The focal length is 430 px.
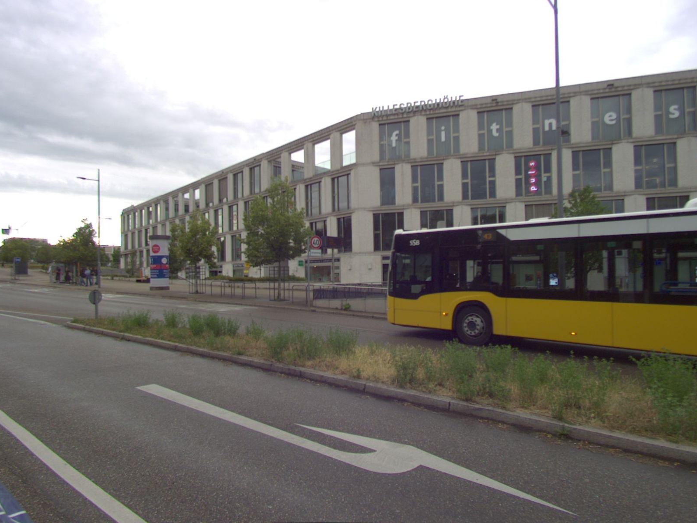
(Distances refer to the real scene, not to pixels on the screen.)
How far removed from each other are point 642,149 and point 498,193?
34.9ft

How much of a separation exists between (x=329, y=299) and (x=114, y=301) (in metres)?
14.5

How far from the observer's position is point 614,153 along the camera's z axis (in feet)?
113

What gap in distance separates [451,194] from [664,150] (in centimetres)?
1562

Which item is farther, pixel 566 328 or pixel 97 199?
pixel 97 199

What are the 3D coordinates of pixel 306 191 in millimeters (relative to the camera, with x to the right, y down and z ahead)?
(-4516, -7205, 45711)

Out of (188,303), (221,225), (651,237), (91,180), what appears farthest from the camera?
(221,225)

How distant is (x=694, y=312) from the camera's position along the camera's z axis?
7829 millimetres

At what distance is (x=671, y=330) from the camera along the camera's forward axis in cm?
804

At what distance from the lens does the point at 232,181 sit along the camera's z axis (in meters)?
57.0

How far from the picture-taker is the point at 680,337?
7.95 m

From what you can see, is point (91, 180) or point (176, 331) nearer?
point (176, 331)

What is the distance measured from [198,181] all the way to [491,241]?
200 feet

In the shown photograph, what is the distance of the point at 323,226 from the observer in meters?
43.5

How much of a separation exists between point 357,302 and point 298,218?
6420 millimetres

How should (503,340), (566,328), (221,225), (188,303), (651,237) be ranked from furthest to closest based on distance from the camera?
1. (221,225)
2. (188,303)
3. (503,340)
4. (566,328)
5. (651,237)

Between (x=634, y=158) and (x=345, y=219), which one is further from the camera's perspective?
(x=345, y=219)

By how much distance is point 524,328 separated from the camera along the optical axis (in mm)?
9803

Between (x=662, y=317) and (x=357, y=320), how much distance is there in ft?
30.9

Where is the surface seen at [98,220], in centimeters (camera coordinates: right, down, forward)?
(-2200, -347, 3714)

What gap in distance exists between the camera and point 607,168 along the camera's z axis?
1372 inches

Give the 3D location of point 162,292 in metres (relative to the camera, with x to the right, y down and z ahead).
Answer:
(-13.65, 2.18, 31.23)

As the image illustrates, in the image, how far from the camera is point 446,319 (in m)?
11.1
